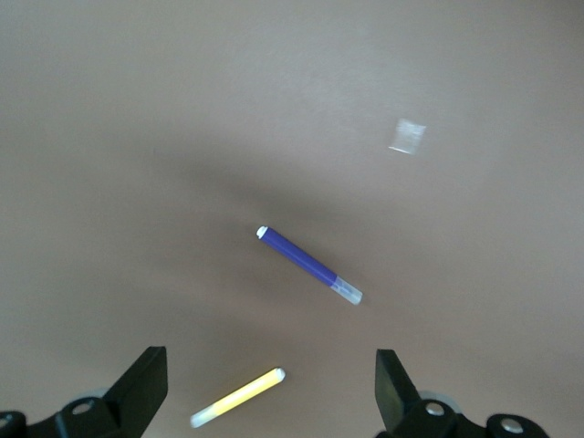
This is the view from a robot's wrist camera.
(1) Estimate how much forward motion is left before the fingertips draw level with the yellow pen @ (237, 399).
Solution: Roughly 24.0cm
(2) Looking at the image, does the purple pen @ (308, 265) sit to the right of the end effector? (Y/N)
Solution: Y
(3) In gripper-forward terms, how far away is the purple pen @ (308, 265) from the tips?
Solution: Roughly 21.3cm
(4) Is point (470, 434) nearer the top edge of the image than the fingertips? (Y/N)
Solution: N
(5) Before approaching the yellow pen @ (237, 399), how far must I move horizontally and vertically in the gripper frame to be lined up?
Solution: Left by 5.8cm / down by 16.9cm
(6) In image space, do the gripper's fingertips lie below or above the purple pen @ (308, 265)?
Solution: Below
